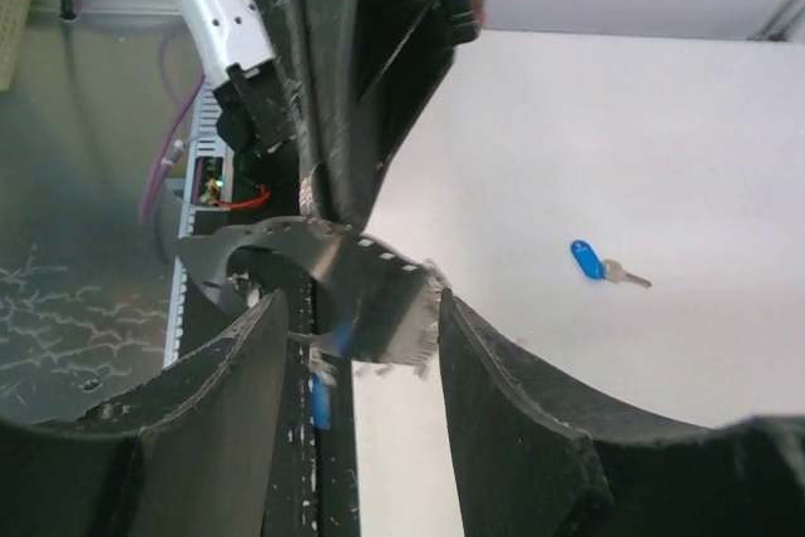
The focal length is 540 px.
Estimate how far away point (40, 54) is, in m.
0.637
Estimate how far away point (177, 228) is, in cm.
53.5
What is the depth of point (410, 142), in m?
0.628
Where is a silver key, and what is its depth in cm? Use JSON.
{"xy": [615, 270], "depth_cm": 56.3}
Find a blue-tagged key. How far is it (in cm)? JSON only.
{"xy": [582, 250], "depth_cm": 56.7}
